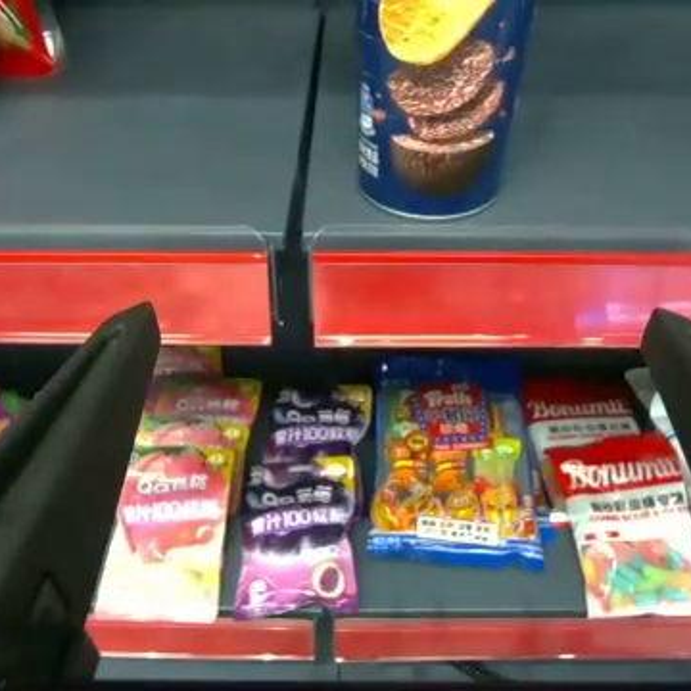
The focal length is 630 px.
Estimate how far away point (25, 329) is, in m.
0.277
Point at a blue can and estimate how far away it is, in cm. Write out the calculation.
Location: (440, 96)
Endpoints: (359, 109), (513, 109)
Size in pixels = 513 - 359 = 154 px
Real size ≈ 6.0 cm
Distance = focal length · real size / size in pixels = 630 · 6.0 / 154 = 24.5 cm
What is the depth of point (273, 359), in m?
0.735
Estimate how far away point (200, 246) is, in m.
0.260
